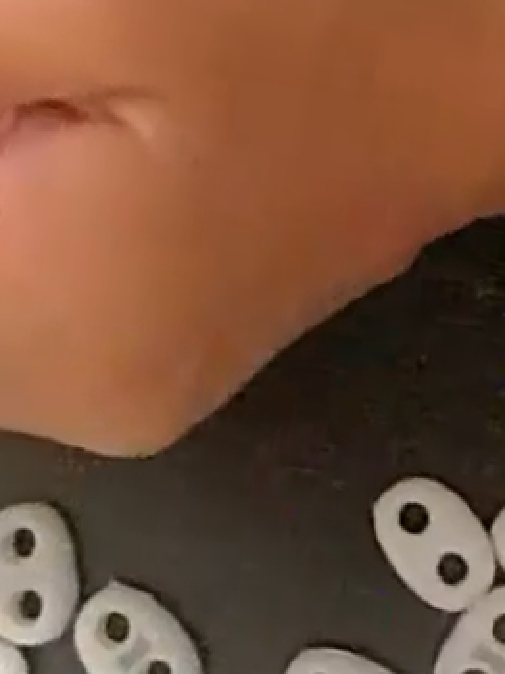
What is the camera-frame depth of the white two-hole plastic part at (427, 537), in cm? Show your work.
Edges: (391, 485), (477, 599)
Physical size across the view: about 2.3 cm
Size in the image = sqrt((477 - 391)^2 + (599 - 485)^2) = 143 px
Focal length: about 1250 px
Depth = focal length * physical size / size in the image = 1250 * 2.3 / 143 = 20.1 cm
